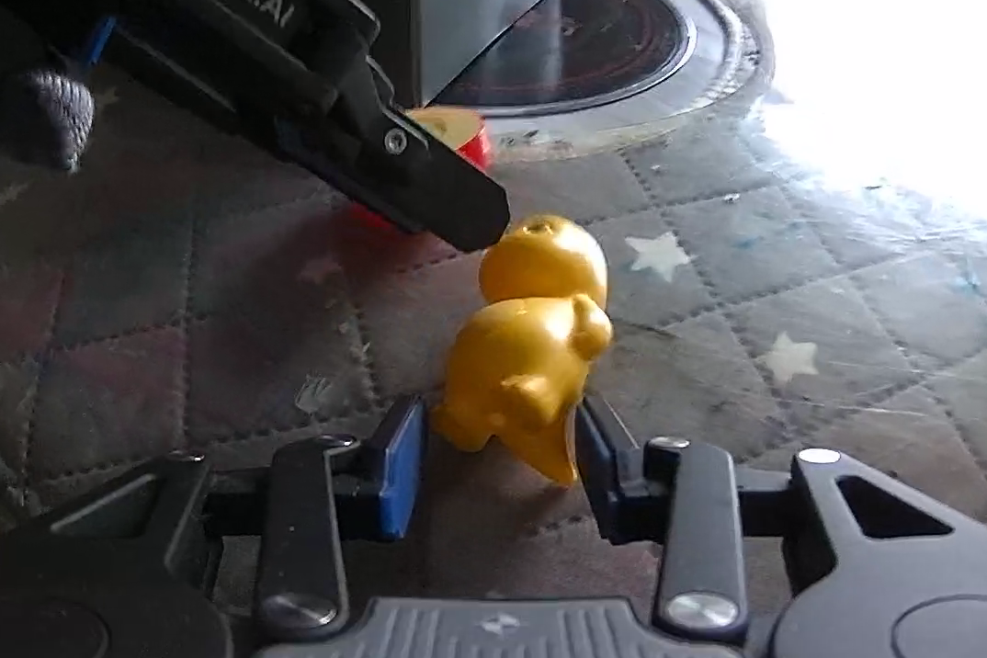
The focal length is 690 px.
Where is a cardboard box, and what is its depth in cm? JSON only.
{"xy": [441, 9], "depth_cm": 28.2}
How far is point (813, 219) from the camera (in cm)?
24.7
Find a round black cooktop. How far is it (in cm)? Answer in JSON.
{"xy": [604, 34], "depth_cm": 36.8}
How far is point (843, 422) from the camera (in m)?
0.179
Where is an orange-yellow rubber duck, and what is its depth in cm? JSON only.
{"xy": [523, 357], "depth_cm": 13.9}
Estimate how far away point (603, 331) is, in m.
0.153
